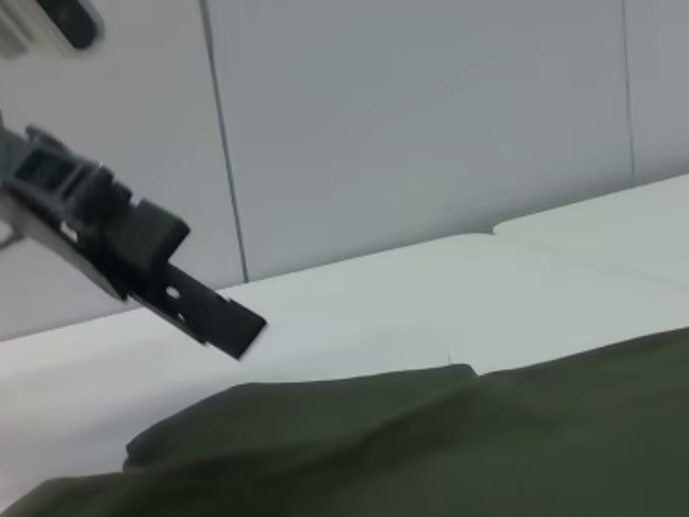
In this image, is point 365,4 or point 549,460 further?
point 365,4

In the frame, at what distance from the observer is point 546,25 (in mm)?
967

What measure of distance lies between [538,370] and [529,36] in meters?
0.442

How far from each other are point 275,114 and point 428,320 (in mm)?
236

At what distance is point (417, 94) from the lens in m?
0.927

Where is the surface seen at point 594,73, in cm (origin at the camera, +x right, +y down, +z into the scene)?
(22.3, -16.5, 99.8)

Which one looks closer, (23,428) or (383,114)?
(23,428)

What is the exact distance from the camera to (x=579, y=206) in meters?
0.994

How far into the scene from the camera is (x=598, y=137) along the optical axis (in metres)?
1.014

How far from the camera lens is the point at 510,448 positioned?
503 millimetres

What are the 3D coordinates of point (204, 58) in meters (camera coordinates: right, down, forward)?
(-0.104, -0.149, 0.848)

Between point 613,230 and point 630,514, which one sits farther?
point 613,230

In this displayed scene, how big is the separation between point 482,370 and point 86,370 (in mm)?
261

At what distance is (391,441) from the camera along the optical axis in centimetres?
51.7

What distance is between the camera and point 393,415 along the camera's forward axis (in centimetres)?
54.0

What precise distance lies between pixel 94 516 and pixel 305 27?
49.0 cm

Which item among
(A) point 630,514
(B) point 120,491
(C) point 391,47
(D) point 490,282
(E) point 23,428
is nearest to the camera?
(A) point 630,514

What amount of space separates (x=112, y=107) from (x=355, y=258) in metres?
0.228

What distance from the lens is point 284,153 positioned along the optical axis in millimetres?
889

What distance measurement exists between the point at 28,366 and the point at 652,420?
41.8cm

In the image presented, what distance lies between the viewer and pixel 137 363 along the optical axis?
0.731 metres

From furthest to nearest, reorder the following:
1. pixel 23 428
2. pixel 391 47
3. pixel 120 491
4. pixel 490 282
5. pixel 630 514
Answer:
pixel 391 47 > pixel 490 282 > pixel 23 428 > pixel 120 491 > pixel 630 514

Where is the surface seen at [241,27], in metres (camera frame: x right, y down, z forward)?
(-0.077, -0.175, 0.855)
